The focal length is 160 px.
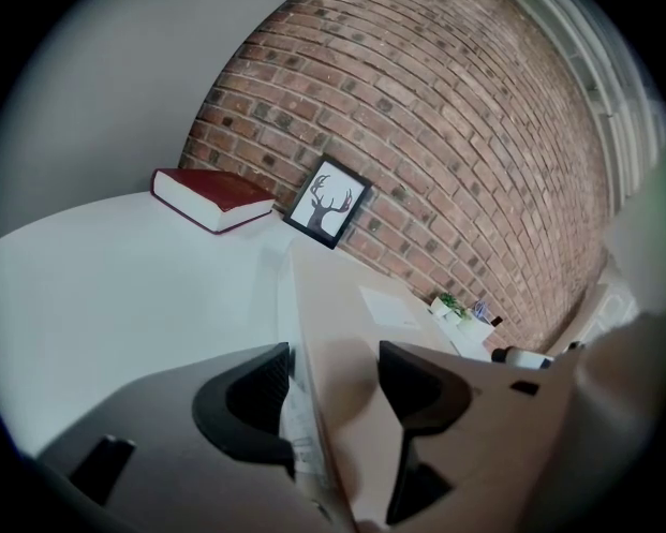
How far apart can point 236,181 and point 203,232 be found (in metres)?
0.17

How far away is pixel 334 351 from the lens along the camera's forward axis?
0.10m

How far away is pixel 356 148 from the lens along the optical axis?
367 millimetres

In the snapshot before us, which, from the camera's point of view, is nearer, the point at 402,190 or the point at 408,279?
the point at 402,190

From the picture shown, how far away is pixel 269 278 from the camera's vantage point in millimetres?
204

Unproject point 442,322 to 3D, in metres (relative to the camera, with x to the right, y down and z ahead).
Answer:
(0.371, 0.191, 0.474)

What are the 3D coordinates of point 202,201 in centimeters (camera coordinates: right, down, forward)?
(-18.0, -8.9, 17.9)

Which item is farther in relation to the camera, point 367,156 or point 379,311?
point 367,156

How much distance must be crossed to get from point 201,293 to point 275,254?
13.8 cm

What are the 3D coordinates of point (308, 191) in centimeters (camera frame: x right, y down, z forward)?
(-6.3, -19.1, 38.6)

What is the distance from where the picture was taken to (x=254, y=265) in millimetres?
208

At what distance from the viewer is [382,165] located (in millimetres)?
382

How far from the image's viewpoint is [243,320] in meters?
0.14

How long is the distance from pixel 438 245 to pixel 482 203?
0.699 ft

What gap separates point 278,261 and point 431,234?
453 mm

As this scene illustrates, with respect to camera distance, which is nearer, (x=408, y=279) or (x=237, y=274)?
(x=237, y=274)

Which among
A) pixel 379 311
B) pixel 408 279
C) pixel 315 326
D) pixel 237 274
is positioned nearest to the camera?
pixel 315 326

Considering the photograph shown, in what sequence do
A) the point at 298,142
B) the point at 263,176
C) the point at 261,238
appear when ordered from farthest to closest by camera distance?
the point at 263,176, the point at 298,142, the point at 261,238

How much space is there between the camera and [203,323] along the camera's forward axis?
0.11 m

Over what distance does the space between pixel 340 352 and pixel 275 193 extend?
1.494ft

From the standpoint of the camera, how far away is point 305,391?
73mm

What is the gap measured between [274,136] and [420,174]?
419 millimetres

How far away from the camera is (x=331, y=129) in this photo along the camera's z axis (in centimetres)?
34.8
